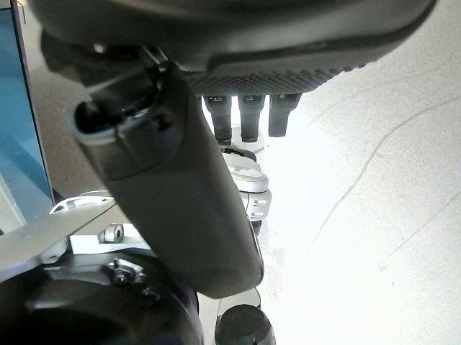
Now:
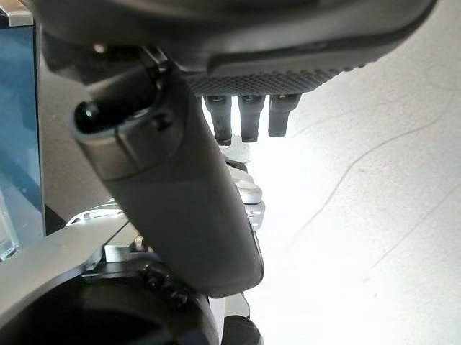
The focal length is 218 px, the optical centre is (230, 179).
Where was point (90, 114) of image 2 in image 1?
on the gripper
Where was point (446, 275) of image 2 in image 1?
out of view
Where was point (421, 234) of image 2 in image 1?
[444, 221]
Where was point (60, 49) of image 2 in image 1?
on the gripper
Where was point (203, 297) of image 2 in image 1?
[190, 294]
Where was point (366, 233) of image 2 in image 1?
[383, 220]
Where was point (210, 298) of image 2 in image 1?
[200, 294]
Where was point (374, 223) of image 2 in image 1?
[392, 210]
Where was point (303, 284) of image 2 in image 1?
[316, 273]
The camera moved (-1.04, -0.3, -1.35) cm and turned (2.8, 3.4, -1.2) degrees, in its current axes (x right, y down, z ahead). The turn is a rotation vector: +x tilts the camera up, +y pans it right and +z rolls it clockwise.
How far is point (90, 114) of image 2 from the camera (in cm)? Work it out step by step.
In image 1: it moves with the camera, so can't triangulate
Depth ≈ 5.1 cm
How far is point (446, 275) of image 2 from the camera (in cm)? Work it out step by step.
In image 1: out of view, so can't triangulate
Depth ≈ 66.7 cm
